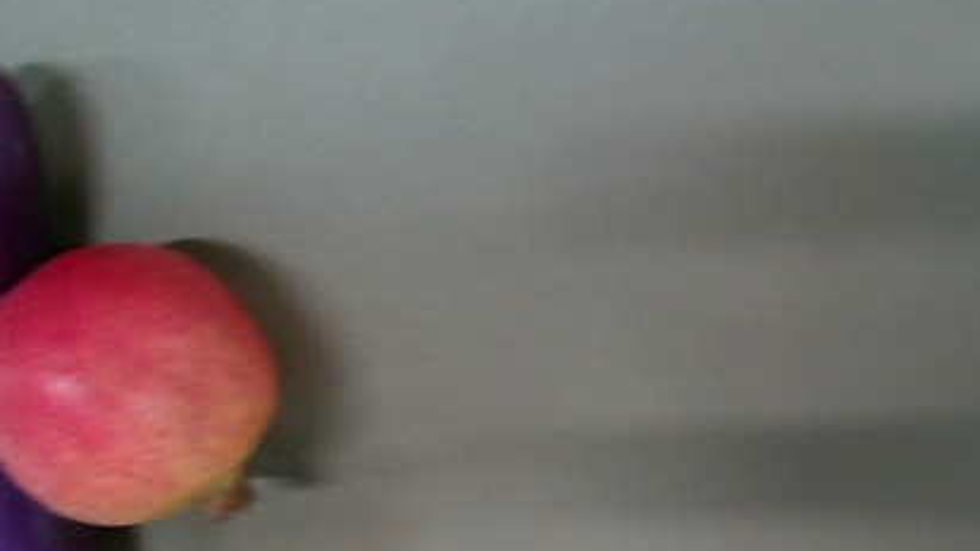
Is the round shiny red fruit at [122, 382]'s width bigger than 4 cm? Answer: Yes
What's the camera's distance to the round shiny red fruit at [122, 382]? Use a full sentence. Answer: The round shiny red fruit at [122, 382] has a depth from the camera of 236 mm.
